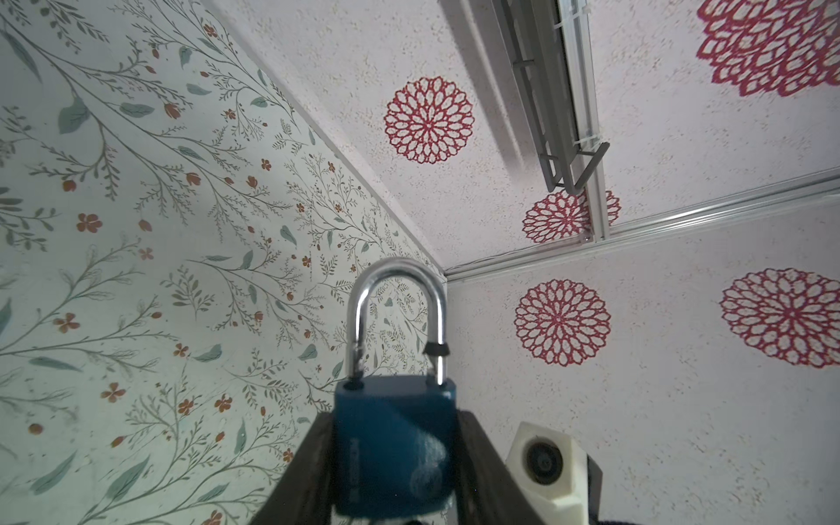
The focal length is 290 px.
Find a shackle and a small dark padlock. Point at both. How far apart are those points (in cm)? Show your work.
Shackle: pixel (398, 267), depth ≈ 9.7 cm
Small dark padlock: pixel (395, 412), depth ≈ 8.5 cm
Offset across the image ≈ 3.9 cm
Depth offset = 9.7 - 8.5 = 1.2 cm
Distance = sqrt(offset across the image^2 + depth offset^2) = sqrt(3.9^2 + 1.2^2) = 4.1 cm
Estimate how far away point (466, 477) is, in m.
0.074
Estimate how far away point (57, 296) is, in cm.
22.8
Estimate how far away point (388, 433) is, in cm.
8.1
